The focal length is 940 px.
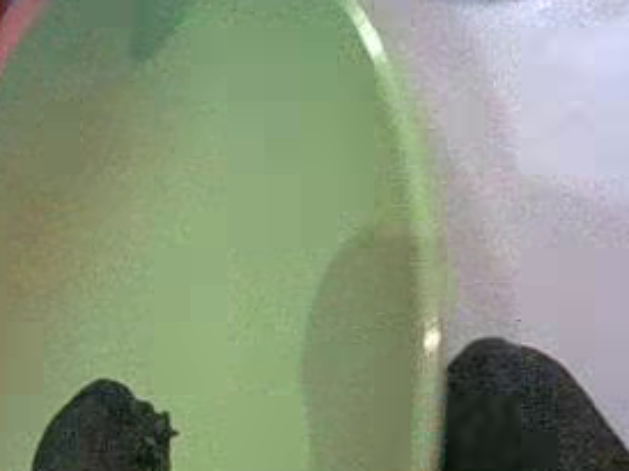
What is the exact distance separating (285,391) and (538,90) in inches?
2.28

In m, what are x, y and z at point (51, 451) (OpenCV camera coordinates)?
(-0.024, 0.020, 0.082)

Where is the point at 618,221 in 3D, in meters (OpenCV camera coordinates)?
(0.039, -0.001, 0.125)

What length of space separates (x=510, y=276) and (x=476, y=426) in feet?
0.138

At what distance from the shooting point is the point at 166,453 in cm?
9.3

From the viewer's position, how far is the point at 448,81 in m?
0.156

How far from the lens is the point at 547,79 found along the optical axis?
5.66 inches

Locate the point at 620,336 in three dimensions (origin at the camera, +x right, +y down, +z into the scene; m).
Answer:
(0.037, 0.013, 0.116)

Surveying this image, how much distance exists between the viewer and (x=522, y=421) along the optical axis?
8.3cm

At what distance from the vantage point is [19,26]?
31.5 cm

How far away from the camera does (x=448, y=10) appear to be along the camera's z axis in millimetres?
163

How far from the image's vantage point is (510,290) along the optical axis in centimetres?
12.8

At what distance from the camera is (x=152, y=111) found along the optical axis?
8.04 inches

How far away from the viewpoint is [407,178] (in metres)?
0.132
